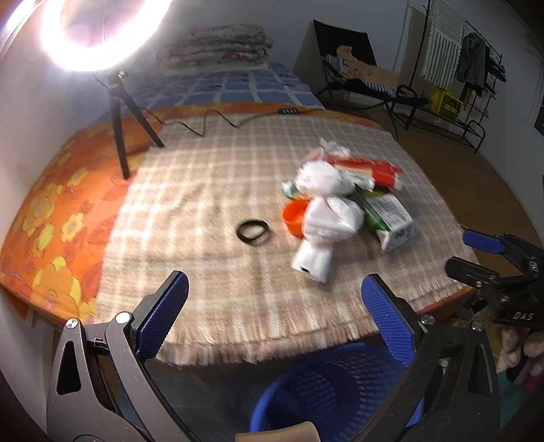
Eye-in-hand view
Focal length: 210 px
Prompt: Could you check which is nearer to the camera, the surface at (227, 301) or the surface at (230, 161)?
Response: surface at (227, 301)

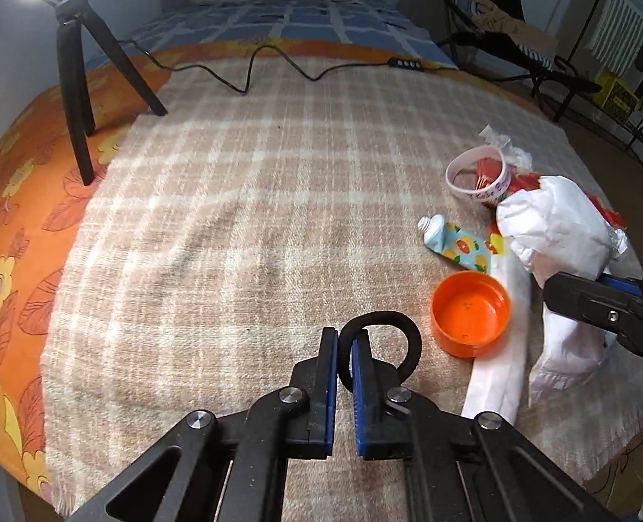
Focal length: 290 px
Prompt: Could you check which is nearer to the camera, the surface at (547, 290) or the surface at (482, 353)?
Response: surface at (547, 290)

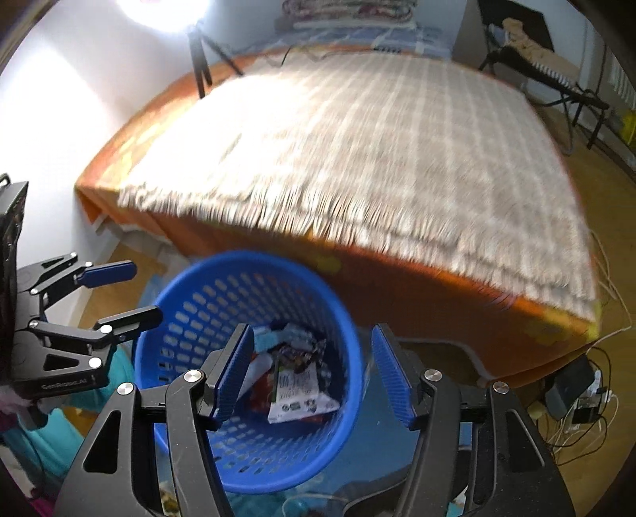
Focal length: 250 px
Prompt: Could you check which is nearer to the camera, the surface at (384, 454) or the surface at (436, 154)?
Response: surface at (436, 154)

